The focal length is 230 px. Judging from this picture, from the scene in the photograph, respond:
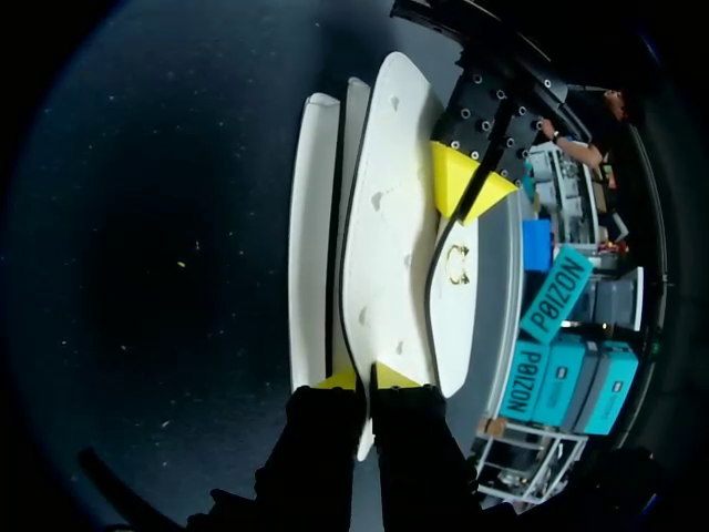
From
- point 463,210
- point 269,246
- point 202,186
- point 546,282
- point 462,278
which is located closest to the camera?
point 202,186

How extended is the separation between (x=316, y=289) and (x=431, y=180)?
90 millimetres

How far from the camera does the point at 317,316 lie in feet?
0.384

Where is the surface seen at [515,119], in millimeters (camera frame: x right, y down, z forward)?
(84, -89, 91)

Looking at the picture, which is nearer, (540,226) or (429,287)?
(429,287)

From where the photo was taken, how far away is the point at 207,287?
0.080m

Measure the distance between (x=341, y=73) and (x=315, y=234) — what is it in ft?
0.398

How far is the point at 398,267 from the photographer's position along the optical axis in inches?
4.56

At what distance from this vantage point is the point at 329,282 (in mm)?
120

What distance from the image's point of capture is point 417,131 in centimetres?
11.0

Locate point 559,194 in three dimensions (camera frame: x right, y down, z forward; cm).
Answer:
(207.6, -87.0, 178.4)

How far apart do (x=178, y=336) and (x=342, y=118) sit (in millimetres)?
141

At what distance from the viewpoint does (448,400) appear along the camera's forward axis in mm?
265

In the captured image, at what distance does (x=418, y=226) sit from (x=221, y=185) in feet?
0.329

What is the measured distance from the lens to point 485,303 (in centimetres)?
34.1

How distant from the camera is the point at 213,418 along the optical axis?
7.7 centimetres

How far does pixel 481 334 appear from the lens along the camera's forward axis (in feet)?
1.110

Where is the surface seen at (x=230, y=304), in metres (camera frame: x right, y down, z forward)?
(-0.058, 0.012, 0.088)

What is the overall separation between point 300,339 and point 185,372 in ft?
0.201

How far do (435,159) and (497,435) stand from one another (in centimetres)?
114.2

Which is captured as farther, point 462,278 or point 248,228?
point 462,278

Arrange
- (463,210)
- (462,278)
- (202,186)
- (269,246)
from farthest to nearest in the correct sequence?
(462,278) > (463,210) > (269,246) > (202,186)

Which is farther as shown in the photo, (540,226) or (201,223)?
(540,226)
